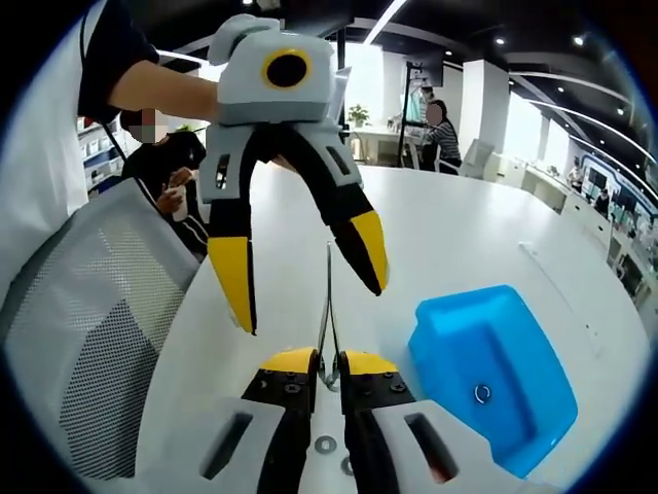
Under 41 cm from the camera, the surface at (478,334)?
=> yes
Is the surface at (454,97) nearer the camera than the surface at (397,140), or is it the reverse?
=> surface at (397,140)
Estimate the distance that separates the surface at (454,97) and the surface at (159,311). Use centimeters. No need to be exact. Digits only.
=> 468
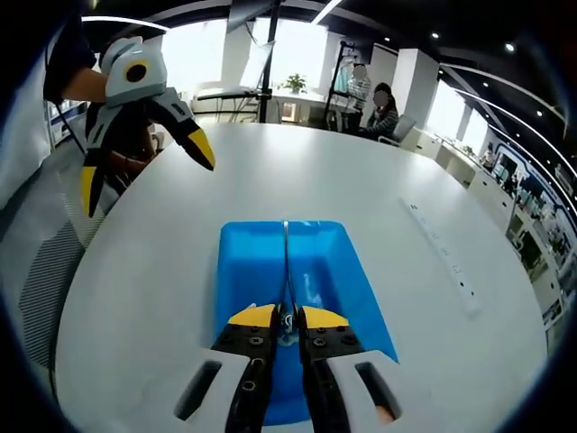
Under 14 cm from the camera, the container at (242,271)?
=> no
Is the surface at (251,114) nearer the camera than the surface at (438,304), or is it the reverse?
=> surface at (438,304)
Estimate the distance that separates the container at (242,271) and the surface at (155,308). Use centimeters. No need to be exact. Digits only.
=> 11
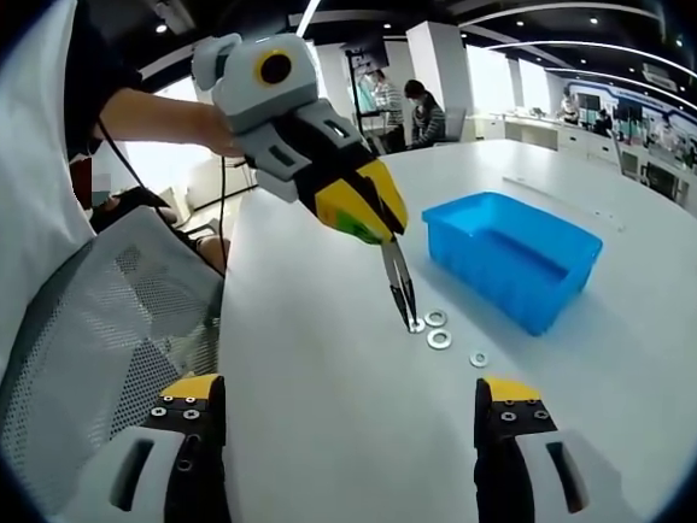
Under 20 cm from the camera, the surface at (314,233)?
=> no
Is the surface at (534,162) nearer the camera than the surface at (458,245), or is it the reverse?
=> surface at (458,245)
Estimate the distance that separates the surface at (405,127) and the surface at (210,439). Use centimeters. No need to be exact. Digits only.
=> 262
